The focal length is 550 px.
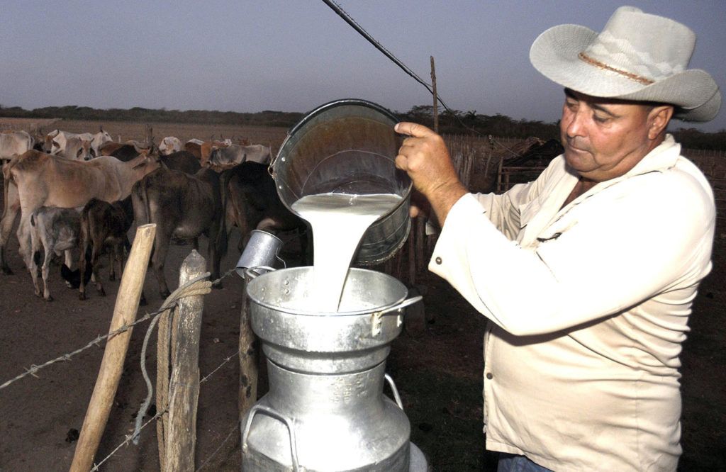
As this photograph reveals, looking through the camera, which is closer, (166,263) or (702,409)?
(702,409)

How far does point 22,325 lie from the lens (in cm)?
623

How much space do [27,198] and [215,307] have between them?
10.6ft

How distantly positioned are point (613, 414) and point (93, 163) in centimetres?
867

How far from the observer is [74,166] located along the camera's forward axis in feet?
26.7

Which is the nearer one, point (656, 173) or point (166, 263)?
point (656, 173)

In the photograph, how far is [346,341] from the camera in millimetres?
1467

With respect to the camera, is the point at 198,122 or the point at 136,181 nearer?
the point at 136,181

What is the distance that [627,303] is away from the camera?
1.44m

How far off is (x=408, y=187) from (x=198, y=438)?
304cm

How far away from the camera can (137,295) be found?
6.61ft

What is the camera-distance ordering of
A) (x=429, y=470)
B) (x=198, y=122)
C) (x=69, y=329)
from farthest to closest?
1. (x=198, y=122)
2. (x=69, y=329)
3. (x=429, y=470)

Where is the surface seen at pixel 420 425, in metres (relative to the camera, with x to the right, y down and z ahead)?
(0.46, 1.52, 4.37)

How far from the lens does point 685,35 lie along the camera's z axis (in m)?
1.55

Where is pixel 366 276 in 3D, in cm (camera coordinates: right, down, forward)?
(1, 14, 196)

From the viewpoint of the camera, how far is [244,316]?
3207 mm

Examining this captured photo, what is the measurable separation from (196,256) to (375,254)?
76 cm

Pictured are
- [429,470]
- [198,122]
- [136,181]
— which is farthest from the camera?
[198,122]

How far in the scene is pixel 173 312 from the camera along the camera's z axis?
2.30 m

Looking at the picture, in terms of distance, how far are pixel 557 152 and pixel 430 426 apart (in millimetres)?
10078

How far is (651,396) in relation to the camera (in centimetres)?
170

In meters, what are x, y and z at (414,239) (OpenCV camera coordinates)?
(0.75, 0.06, 7.96)

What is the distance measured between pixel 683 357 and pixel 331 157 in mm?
5416
